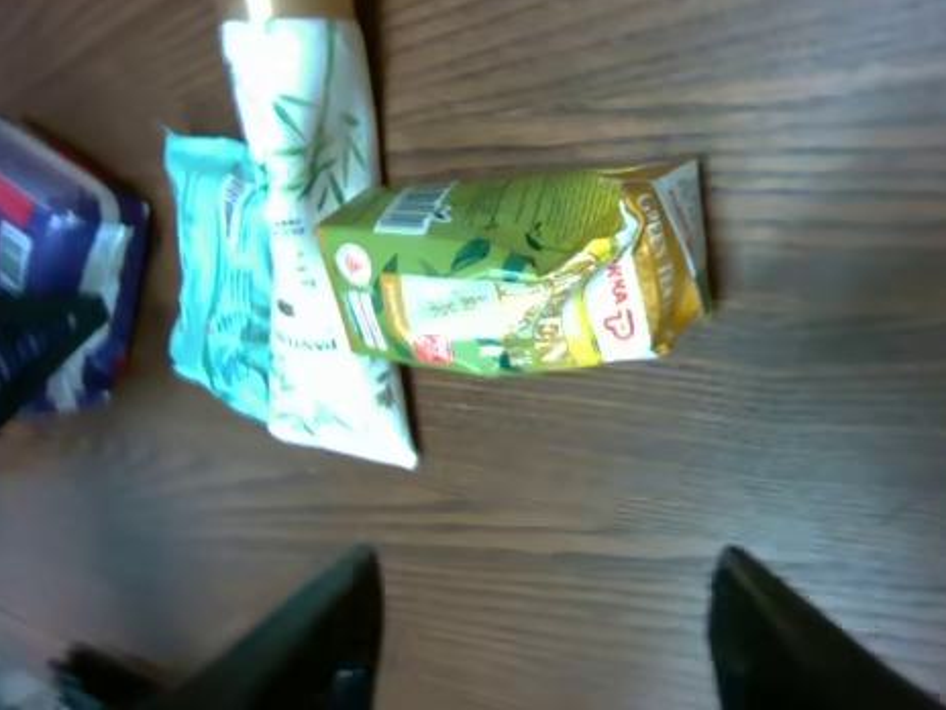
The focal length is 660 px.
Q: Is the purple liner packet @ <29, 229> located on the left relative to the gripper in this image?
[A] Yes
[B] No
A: [A] Yes
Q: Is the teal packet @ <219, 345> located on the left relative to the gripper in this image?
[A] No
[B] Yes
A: [B] Yes
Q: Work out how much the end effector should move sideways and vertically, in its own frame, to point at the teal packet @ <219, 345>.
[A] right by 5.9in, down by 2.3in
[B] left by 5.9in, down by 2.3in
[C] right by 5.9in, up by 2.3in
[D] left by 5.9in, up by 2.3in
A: [B] left by 5.9in, down by 2.3in
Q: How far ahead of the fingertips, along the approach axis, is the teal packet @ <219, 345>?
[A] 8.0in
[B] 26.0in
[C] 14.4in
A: [A] 8.0in
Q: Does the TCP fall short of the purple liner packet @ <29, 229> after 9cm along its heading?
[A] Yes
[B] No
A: [A] Yes
